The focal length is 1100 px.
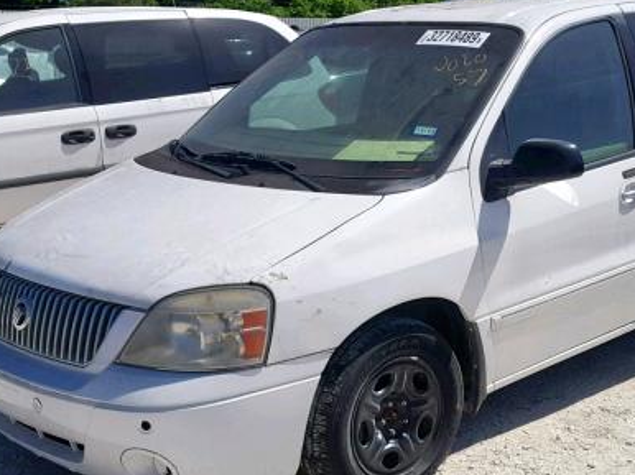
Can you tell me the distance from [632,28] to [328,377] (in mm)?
2272

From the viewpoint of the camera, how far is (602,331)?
470 centimetres

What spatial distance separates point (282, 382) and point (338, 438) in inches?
12.6

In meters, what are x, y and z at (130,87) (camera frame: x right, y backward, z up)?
(-1.33, -8.04, 1.07)

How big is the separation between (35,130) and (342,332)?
14.7ft

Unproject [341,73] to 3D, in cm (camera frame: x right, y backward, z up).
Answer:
(11, -483, 72)

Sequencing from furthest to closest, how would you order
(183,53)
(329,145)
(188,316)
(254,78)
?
(183,53) > (254,78) > (329,145) > (188,316)

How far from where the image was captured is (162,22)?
8363 millimetres

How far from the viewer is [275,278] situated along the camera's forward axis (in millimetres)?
3605

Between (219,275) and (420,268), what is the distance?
0.74 meters

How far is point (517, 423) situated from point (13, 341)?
212 centimetres

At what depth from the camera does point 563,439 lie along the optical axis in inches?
178

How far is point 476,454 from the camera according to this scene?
442cm

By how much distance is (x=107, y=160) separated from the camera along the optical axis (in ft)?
25.7

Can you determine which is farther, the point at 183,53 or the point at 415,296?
the point at 183,53

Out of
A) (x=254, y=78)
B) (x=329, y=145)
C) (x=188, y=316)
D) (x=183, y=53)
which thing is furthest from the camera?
(x=183, y=53)

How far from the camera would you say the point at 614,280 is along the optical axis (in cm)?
460

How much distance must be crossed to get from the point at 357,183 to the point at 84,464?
1.37m

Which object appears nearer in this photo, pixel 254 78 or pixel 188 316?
pixel 188 316

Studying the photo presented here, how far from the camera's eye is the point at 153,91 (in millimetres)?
8123

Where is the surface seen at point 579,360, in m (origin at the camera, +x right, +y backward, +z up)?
(1.33, -5.49, -0.62)

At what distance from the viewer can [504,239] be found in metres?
4.14

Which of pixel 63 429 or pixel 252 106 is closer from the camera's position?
pixel 63 429
